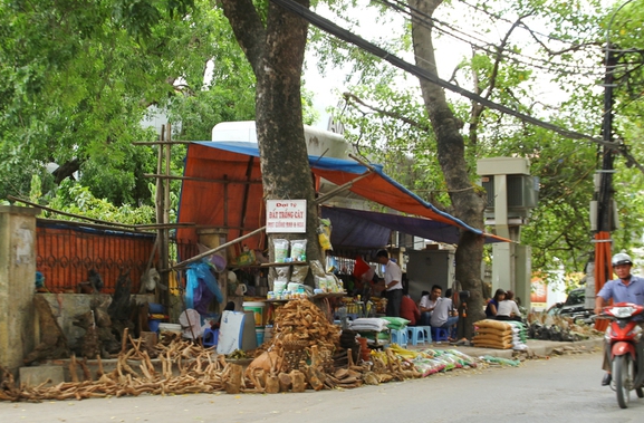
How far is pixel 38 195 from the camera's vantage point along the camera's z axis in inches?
760

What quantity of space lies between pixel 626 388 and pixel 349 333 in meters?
3.92

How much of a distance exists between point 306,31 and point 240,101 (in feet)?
41.6

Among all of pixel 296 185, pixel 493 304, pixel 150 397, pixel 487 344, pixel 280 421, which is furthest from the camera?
pixel 493 304

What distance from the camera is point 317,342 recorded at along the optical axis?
34.8 feet

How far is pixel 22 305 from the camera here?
34.1 feet

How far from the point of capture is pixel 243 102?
2422cm

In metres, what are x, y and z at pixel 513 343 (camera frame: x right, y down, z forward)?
(3.66, 2.51, 15.69)

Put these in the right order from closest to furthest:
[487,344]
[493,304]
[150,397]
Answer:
[150,397] < [487,344] < [493,304]

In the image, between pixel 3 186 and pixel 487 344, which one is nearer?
pixel 487 344

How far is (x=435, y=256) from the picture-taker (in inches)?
833

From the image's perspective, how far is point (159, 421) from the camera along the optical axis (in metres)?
7.89

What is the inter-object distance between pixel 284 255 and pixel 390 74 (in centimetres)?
1495

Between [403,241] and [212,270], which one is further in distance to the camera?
[403,241]

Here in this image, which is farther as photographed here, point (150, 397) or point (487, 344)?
point (487, 344)

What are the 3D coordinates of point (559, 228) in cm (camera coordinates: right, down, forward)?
(799, 56, 2770)

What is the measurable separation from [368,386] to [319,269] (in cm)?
180

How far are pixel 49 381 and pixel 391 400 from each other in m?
4.22

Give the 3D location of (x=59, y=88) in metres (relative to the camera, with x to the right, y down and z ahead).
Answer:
(-4.41, -2.06, 13.85)

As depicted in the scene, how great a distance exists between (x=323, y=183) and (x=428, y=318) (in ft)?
13.3

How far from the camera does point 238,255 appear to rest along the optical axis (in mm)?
14304

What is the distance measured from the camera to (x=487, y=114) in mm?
24407

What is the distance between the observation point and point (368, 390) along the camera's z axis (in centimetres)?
1035
